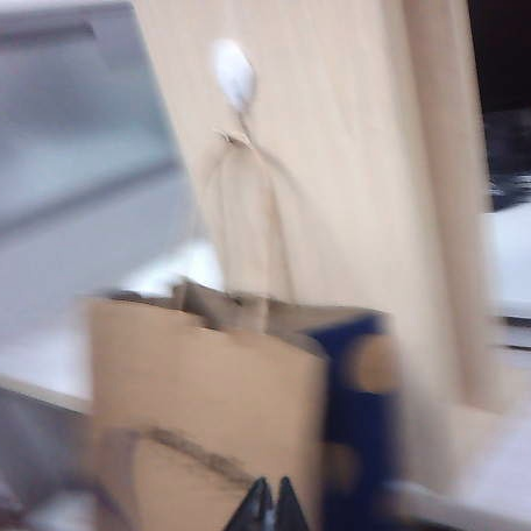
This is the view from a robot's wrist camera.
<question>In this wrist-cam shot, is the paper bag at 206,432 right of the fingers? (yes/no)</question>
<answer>no</answer>
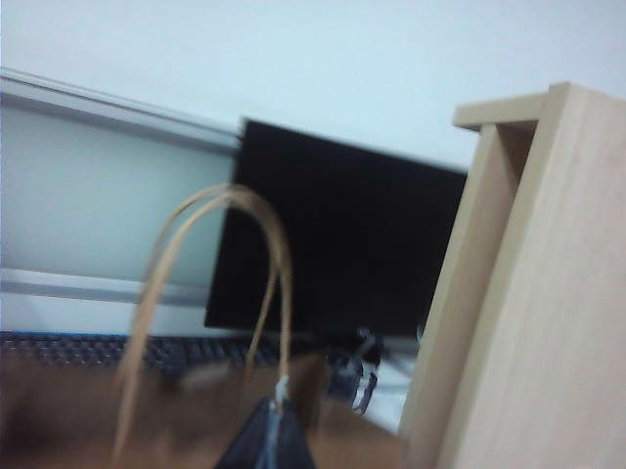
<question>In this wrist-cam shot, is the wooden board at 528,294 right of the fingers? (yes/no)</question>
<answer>yes</answer>
